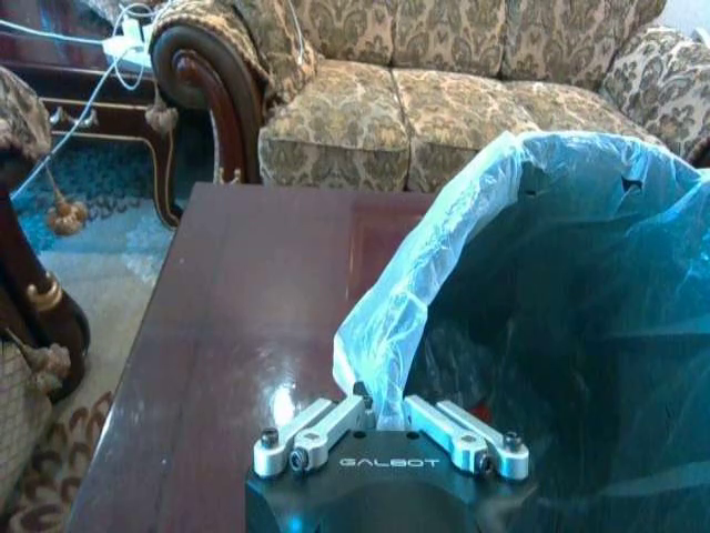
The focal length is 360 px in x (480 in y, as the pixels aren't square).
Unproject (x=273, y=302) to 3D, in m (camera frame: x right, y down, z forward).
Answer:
(-0.155, 0.045, 0.652)

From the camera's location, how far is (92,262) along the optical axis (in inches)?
54.20

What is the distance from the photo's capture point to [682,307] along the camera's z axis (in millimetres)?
246

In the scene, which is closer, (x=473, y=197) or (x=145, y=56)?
(x=473, y=197)

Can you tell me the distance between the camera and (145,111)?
1.247m

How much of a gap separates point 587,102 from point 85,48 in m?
2.014

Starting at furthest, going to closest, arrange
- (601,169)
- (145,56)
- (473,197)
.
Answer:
(145,56)
(601,169)
(473,197)

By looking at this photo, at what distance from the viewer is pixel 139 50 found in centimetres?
121.5

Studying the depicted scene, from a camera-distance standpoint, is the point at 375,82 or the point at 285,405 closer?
the point at 285,405

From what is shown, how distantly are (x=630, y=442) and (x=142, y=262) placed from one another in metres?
1.536

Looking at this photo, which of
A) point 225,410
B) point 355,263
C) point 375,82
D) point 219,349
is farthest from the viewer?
point 375,82

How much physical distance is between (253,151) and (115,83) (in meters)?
0.486

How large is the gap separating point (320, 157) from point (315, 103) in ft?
0.544

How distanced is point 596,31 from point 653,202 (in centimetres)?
185.3

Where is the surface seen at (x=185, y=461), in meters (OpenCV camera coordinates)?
(-0.223, 0.186, 0.462)

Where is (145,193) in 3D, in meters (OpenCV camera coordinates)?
(-0.941, -0.248, 1.585)

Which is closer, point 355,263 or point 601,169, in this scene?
point 601,169

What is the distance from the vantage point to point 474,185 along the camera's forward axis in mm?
217

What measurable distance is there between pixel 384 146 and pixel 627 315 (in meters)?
1.039

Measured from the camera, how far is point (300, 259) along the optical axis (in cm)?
73.2

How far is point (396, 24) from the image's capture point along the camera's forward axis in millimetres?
1609

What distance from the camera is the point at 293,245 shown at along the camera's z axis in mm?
757

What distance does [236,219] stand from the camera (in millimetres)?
794
